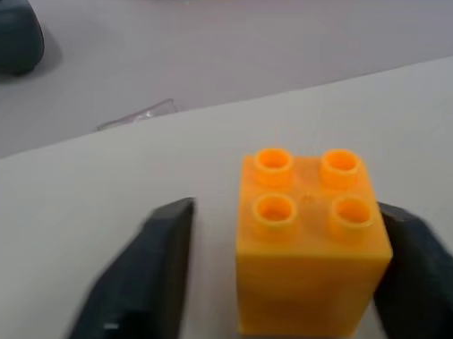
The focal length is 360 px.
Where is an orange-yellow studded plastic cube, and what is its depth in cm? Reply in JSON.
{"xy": [314, 250], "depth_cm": 7.1}
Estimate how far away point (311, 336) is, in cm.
9.4
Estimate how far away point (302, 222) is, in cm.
7.7
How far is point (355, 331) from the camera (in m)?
0.093
